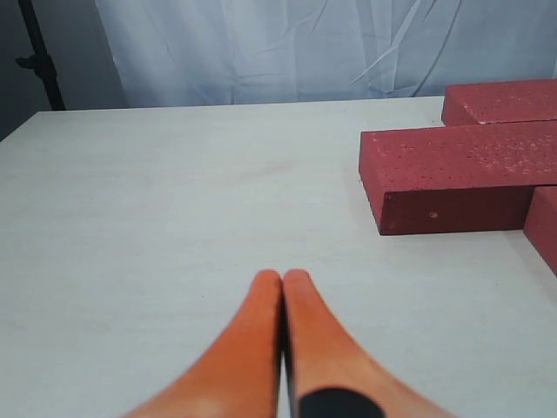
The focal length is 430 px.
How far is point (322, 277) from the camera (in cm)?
35.9
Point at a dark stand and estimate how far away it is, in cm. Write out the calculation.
Position in the image: (39, 51)
Edges: (17, 63), (47, 53)
Size in pixels = √((47 − 17)² + (63 − 53)²) = 32 px
Actual size ≈ 5.2 cm
Depth = focal length × actual size / size in pixels = 430 × 5.2 / 32 = 69.9 cm
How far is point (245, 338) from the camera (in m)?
0.082
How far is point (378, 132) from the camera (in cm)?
46.4
